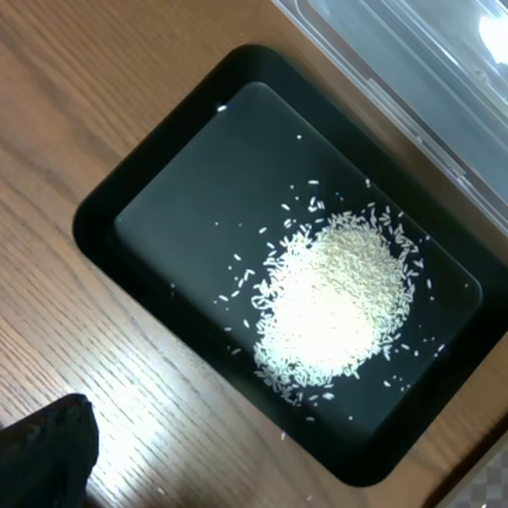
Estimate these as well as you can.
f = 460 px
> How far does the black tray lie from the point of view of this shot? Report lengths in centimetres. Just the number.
34.8
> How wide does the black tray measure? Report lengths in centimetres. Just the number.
20.2
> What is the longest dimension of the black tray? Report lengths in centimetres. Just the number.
28.7
